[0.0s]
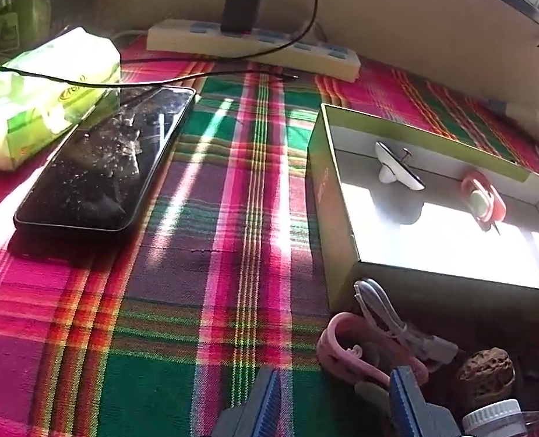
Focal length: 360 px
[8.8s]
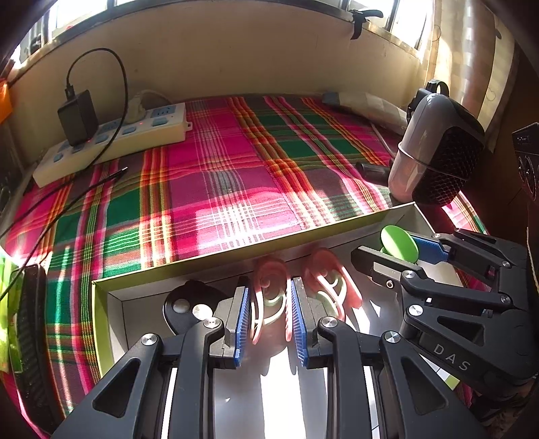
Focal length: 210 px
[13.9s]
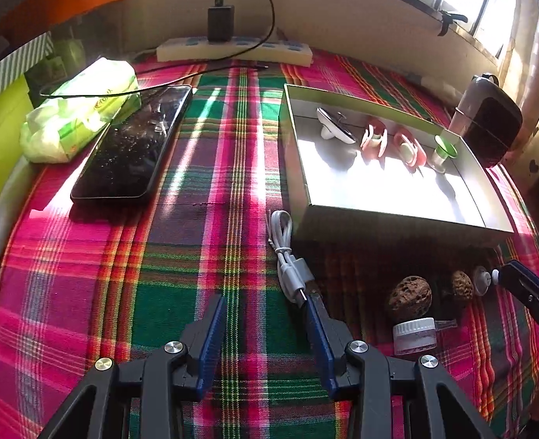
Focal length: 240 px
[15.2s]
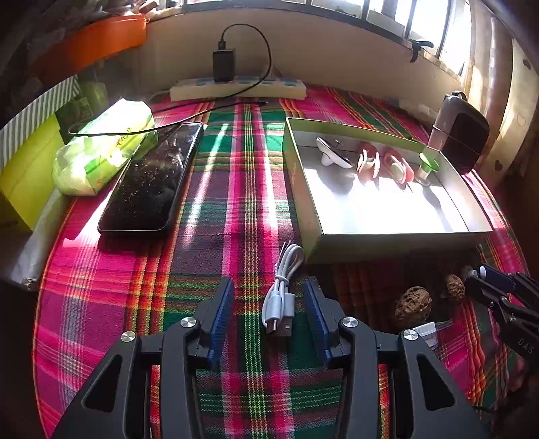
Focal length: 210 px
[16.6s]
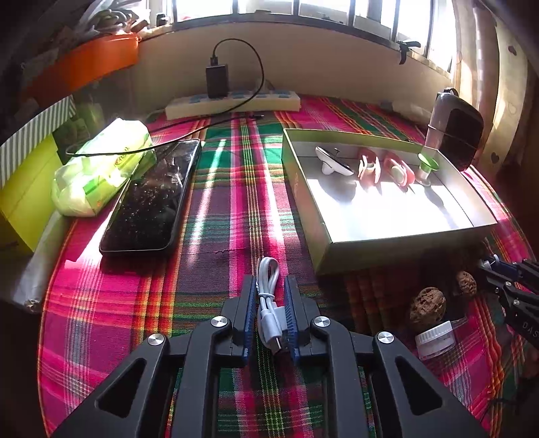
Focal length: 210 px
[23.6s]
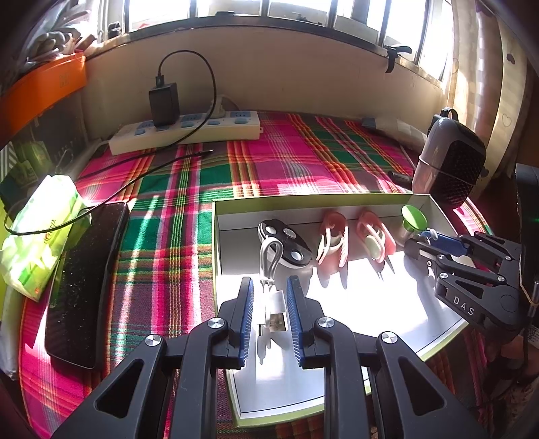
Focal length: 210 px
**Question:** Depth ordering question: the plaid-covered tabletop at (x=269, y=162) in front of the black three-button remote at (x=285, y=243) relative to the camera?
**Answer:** no

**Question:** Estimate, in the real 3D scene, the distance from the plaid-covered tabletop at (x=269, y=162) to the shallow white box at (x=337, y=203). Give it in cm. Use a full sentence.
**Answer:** The straight-line distance between the plaid-covered tabletop at (x=269, y=162) and the shallow white box at (x=337, y=203) is 11.3 cm.

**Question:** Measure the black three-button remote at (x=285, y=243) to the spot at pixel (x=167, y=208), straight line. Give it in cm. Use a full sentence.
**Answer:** The black three-button remote at (x=285, y=243) and the spot at pixel (x=167, y=208) are 12.7 cm apart.

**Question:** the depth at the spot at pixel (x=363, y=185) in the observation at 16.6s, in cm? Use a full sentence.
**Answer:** The distance between the lens and the spot at pixel (x=363, y=185) in the observation at 16.6s is 19.8 cm.

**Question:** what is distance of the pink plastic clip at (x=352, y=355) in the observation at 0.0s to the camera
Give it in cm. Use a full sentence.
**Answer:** The pink plastic clip at (x=352, y=355) in the observation at 0.0s sits 12.6 cm from the camera.

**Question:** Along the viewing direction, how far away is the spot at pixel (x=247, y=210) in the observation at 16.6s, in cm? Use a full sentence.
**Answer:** Measured from the camera, the spot at pixel (x=247, y=210) in the observation at 16.6s is 17.3 cm away.

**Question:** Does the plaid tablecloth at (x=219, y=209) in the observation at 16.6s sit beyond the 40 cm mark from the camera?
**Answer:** no

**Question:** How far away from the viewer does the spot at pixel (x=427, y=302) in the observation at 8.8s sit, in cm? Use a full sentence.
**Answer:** In camera coordinates, the spot at pixel (x=427, y=302) in the observation at 8.8s has a depth of 7.3 cm.

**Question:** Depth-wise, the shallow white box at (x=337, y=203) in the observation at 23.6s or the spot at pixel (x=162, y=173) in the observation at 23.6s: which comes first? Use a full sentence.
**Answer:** Looking at the shallow white box at (x=337, y=203) in the observation at 23.6s and the spot at pixel (x=162, y=173) in the observation at 23.6s, the camera sits closer to the shallow white box at (x=337, y=203) in the observation at 23.6s.

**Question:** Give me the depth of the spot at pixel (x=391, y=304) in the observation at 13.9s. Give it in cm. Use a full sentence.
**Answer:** The camera sees the spot at pixel (x=391, y=304) in the observation at 13.9s at a depth of 12.2 cm.

